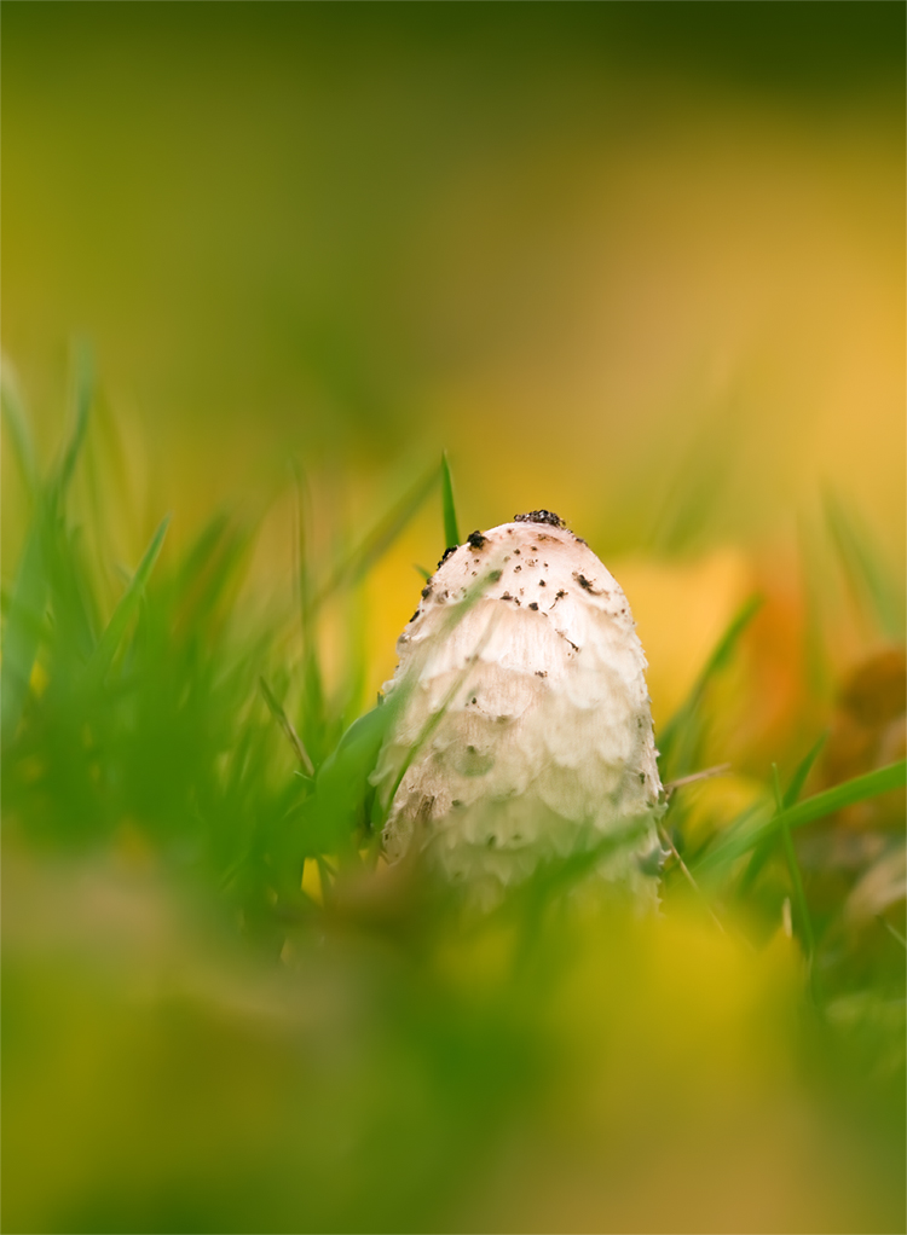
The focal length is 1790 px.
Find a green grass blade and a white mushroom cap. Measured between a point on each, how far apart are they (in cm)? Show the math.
Green grass blade: at (793, 873), depth ≈ 28.1 cm
White mushroom cap: at (521, 712), depth ≈ 27.7 cm
Gap in the image plane ≈ 5.0 cm
Depth gap = 28.1 - 27.7 = 0.4 cm
Straight-line distance = sqrt(gap in the image plane^2 + depth gap^2) = sqrt(5.0^2 + 0.4^2) = 5.0 cm
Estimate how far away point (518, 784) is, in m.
0.27
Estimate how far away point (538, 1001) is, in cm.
20.4
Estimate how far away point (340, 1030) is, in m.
0.20
